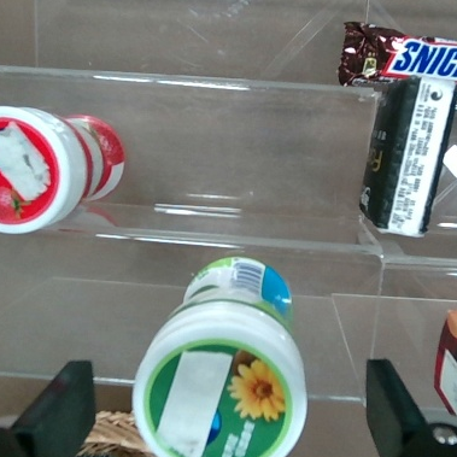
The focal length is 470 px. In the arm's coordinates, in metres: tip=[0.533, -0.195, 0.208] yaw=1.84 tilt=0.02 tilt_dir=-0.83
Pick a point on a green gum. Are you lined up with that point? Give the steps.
Green gum: pixel (221, 400)
Going straight down, the gripper lands at: (232, 365)
Offset right in the picture ~ -0.002 m
Offset up in the picture ~ -0.004 m
Picture right, in the arm's axes = (cos(yaw), sin(yaw)) = (cos(1.84), sin(1.84)) = (-0.266, 0.964)
Picture up, in the arm's axes = (-sin(yaw), cos(yaw)) = (-0.964, -0.266)
Move = offset right * picture right + offset up * picture up = -0.002 * (-0.266, 0.964) + (-0.004) * (-0.964, -0.266) = (0.004, -0.001) m
Target = tip + move = (0.533, -0.195) + (0.004, -0.001) = (0.537, -0.196) m
Distance to move = sqrt(0.004**2 + (-0.001)**2) = 0.004 m
Lined up (within 0.02 m)? 0.004 < 0.02, so yes
